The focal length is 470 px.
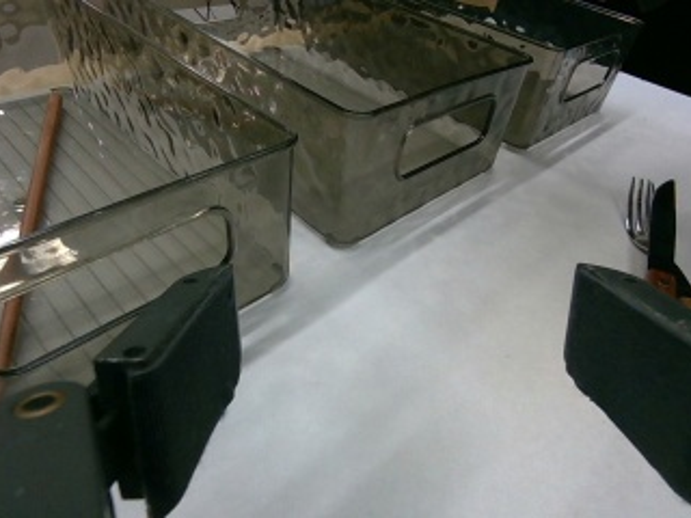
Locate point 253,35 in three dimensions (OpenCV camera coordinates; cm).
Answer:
(-8.3, -20.4, 43.0)

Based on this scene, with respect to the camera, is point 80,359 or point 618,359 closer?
point 618,359

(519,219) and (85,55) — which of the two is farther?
(85,55)

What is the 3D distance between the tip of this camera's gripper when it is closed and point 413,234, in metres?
0.154

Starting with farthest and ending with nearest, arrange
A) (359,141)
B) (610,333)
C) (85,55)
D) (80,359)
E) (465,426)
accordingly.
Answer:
(85,55)
(359,141)
(465,426)
(80,359)
(610,333)

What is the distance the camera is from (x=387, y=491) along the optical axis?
6.25 inches

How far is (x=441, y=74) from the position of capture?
32.8 centimetres

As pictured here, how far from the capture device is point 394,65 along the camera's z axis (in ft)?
1.175

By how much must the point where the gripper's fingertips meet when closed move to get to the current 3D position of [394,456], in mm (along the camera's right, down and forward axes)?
(3, 64, 55)

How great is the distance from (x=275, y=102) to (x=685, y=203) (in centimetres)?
29.1

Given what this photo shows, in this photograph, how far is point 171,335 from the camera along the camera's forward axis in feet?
0.236

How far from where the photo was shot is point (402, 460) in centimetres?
16.7

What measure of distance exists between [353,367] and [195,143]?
138 millimetres

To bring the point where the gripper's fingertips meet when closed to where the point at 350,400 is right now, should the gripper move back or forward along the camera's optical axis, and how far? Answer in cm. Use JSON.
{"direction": "forward", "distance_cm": 7.1}

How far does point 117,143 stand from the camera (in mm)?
299

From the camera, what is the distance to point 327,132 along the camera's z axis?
0.210 meters

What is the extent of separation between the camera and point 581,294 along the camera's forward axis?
79mm

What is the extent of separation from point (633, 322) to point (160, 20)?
302mm

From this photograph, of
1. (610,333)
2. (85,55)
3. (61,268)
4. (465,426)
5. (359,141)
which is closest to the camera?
(610,333)

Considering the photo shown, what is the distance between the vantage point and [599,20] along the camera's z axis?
0.392m

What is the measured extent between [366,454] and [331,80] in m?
0.330

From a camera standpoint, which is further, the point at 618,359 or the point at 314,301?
the point at 314,301

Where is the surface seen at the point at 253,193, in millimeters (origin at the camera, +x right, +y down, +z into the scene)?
(-33, -24, 174)

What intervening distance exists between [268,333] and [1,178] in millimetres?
184

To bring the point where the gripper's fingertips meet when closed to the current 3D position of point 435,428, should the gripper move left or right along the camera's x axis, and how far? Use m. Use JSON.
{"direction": "right", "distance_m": 0.020}

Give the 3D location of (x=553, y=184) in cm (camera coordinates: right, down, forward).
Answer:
(14.5, -5.2, 31.8)

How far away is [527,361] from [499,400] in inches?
1.05
